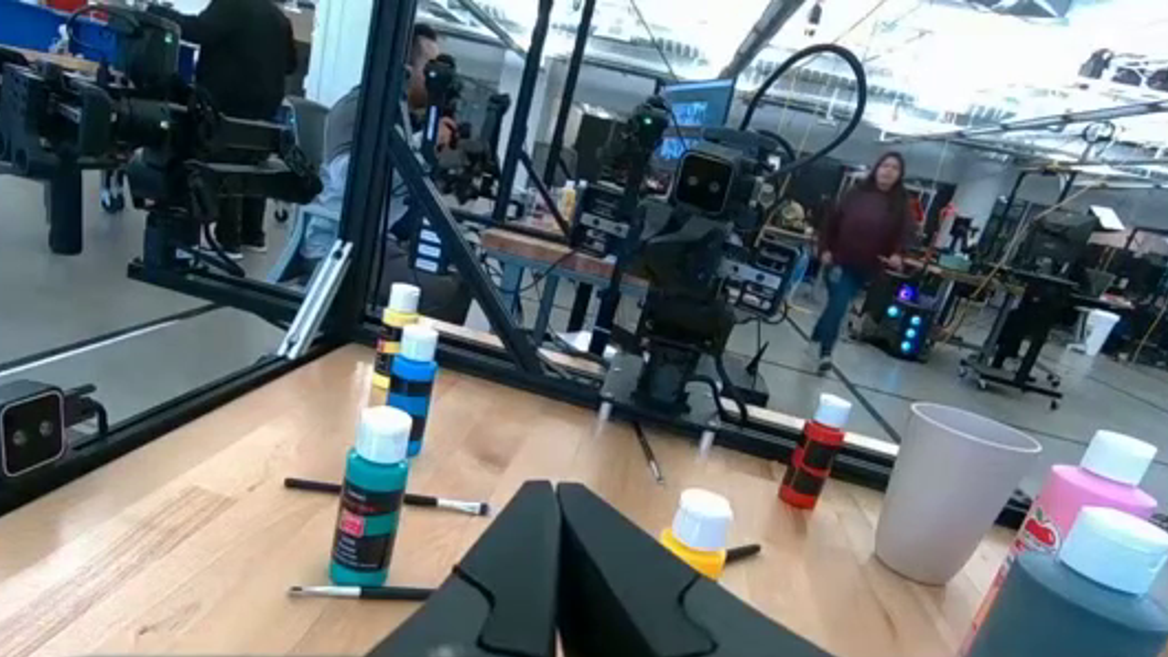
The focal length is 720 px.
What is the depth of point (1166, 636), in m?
0.253
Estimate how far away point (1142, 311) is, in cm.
517.2
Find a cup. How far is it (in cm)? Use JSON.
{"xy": [964, 455], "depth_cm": 50.2}
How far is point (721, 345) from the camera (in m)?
0.732
